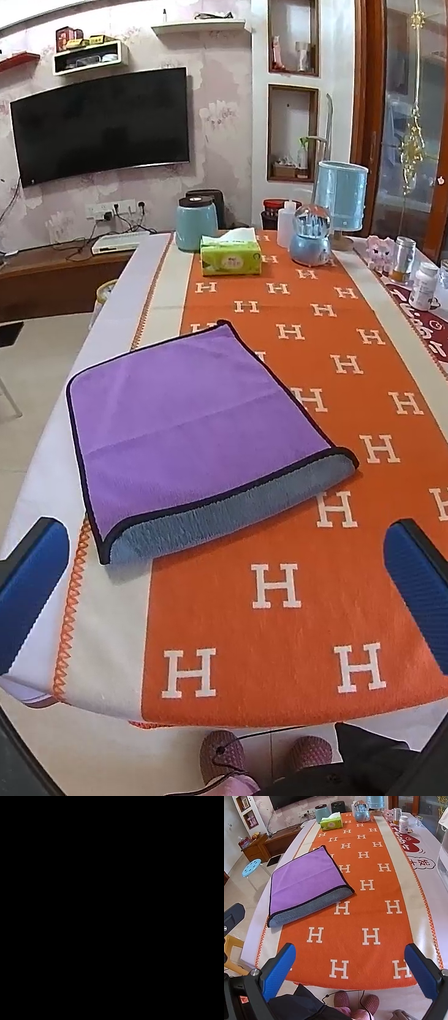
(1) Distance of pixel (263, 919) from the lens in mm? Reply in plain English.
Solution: Close to 437 millimeters.
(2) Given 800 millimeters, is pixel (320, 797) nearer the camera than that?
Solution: No.
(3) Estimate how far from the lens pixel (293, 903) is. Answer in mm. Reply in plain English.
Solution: 438 millimeters.
